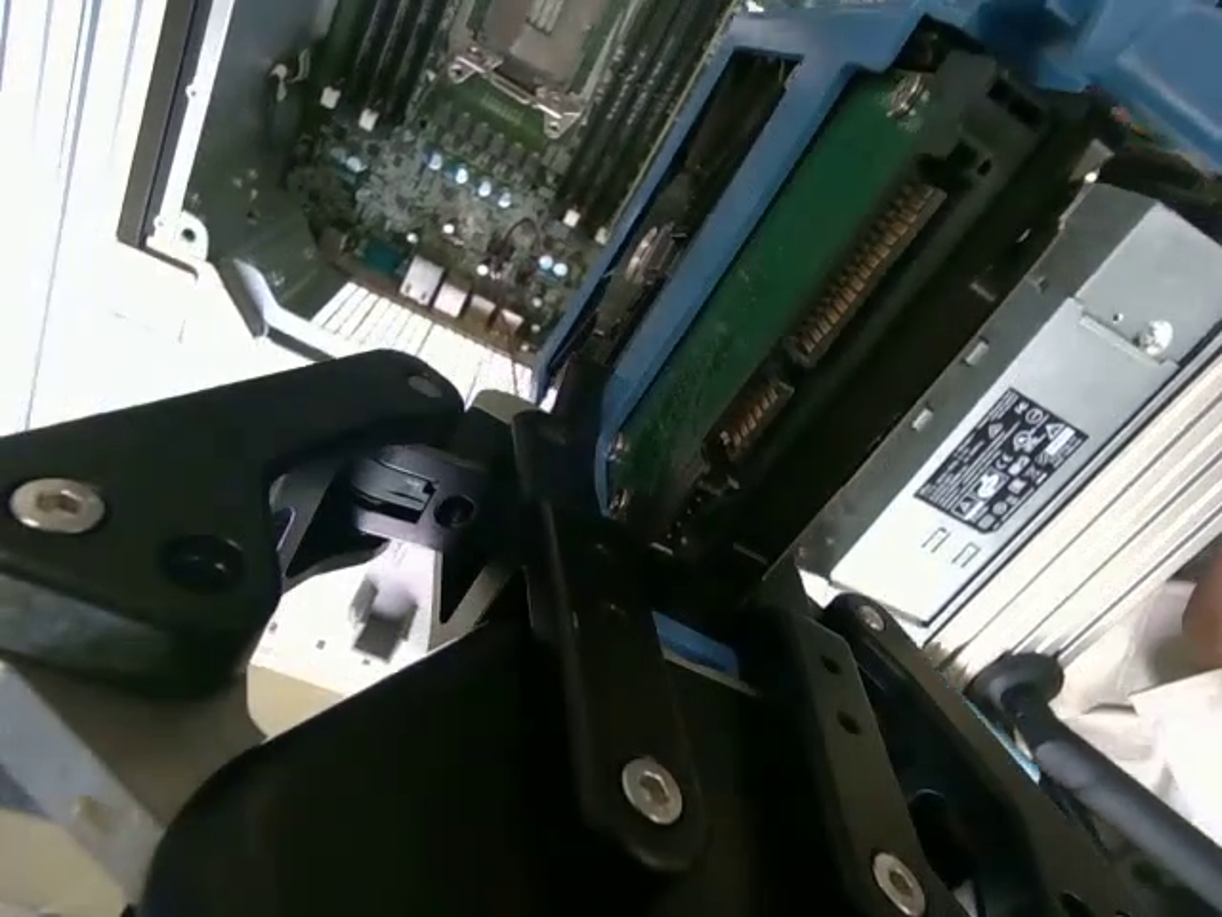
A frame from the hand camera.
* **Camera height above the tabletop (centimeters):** 46.6
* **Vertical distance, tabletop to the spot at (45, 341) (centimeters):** 0.0
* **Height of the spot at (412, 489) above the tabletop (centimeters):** 37.5
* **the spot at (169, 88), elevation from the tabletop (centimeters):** 16.0
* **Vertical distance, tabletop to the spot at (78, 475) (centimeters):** 40.6
